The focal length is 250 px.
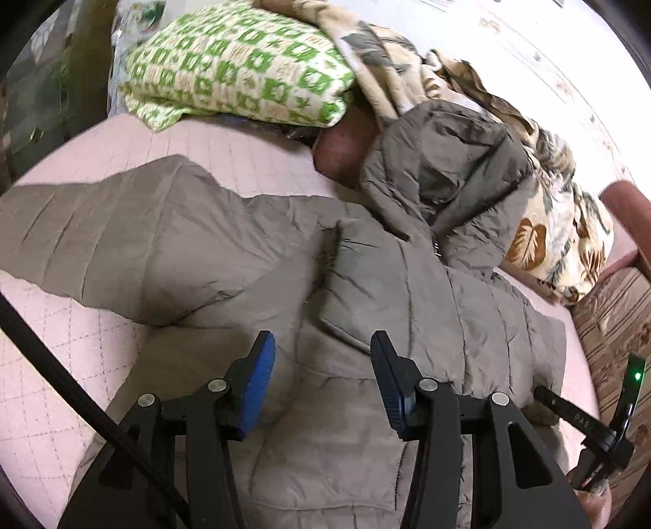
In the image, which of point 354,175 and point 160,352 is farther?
point 354,175

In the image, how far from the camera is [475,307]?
232 mm

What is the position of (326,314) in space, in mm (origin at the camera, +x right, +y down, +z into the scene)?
(1, 26, 153)

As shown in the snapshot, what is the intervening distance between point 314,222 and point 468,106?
0.426 meters

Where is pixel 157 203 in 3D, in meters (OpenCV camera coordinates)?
(-0.141, -0.058, 0.173)

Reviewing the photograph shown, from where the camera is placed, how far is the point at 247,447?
0.112 m

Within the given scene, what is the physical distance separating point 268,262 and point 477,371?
209 millimetres

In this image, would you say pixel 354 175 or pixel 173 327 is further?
pixel 354 175

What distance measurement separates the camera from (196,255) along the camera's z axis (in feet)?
0.546

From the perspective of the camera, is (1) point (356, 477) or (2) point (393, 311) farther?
(2) point (393, 311)

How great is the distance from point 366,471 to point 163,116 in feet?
1.897

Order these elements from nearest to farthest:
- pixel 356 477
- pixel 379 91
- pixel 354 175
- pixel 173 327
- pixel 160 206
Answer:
pixel 356 477 → pixel 173 327 → pixel 160 206 → pixel 379 91 → pixel 354 175

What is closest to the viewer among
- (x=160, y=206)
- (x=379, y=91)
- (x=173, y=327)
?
(x=173, y=327)

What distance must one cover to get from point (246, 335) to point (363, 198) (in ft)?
0.897

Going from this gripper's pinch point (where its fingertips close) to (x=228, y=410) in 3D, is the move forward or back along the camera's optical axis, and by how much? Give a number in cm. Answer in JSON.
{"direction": "back", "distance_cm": 6.6}

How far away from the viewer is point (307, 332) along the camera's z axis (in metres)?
0.178

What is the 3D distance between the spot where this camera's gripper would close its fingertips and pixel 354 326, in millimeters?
31

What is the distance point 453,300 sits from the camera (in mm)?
224

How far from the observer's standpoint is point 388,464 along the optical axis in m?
0.129

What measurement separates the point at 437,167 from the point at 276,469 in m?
0.385

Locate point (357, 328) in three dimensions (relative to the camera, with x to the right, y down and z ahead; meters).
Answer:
(0.020, 0.036, 0.155)

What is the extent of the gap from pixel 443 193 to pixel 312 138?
0.280 meters

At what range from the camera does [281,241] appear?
23.3cm

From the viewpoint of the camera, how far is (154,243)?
0.507ft

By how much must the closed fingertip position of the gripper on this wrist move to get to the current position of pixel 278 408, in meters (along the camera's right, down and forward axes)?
(-0.028, 0.048, 0.005)

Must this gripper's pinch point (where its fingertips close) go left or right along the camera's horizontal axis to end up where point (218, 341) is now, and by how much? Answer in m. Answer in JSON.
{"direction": "left", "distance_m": 0.068}

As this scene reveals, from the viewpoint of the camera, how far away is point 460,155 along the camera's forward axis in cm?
30.5
